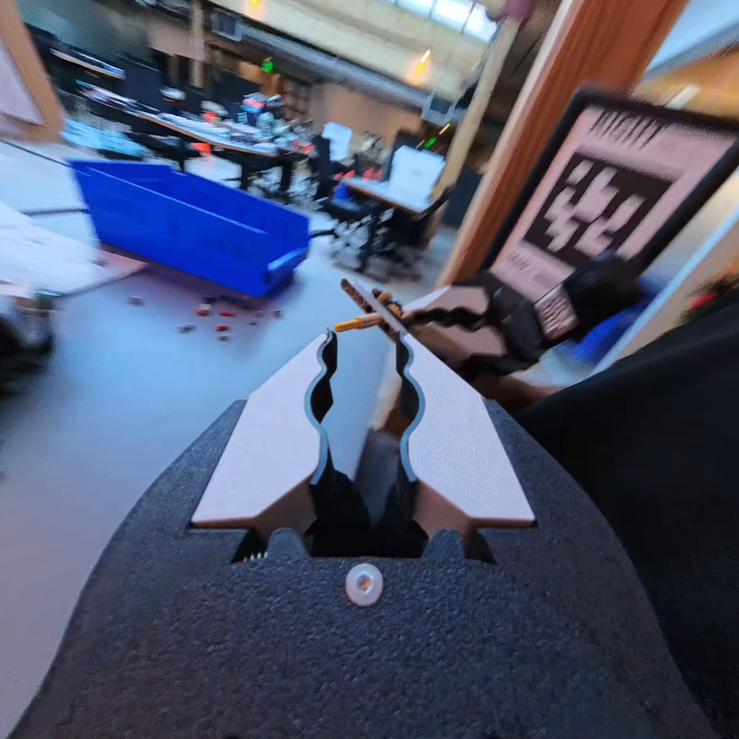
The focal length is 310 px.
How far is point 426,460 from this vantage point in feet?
0.248

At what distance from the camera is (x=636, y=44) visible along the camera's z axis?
545 mm

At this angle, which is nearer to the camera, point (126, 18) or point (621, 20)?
point (621, 20)

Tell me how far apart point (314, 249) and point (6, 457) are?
3338mm

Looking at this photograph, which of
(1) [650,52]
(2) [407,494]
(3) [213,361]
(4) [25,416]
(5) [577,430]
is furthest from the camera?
(1) [650,52]

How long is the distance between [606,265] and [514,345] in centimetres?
8.3

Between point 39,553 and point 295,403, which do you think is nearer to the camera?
point 295,403

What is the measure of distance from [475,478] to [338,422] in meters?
0.261

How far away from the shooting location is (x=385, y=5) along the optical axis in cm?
496.6

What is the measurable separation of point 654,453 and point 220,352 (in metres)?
0.402

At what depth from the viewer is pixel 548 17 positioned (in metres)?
3.544

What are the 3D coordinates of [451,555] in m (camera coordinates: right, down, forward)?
(0.015, 0.034, 0.056)

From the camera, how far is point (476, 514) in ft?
0.209

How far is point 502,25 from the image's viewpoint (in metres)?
3.626

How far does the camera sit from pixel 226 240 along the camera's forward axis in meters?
0.440

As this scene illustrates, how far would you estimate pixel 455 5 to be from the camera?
184.07 inches

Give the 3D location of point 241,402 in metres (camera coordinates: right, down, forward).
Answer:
(-0.039, 0.010, 0.094)

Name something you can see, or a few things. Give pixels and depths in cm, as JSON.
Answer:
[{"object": "long blue bin", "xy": [188, 224], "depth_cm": 43.4}, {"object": "gear assembly", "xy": [376, 310], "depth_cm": 17.6}]
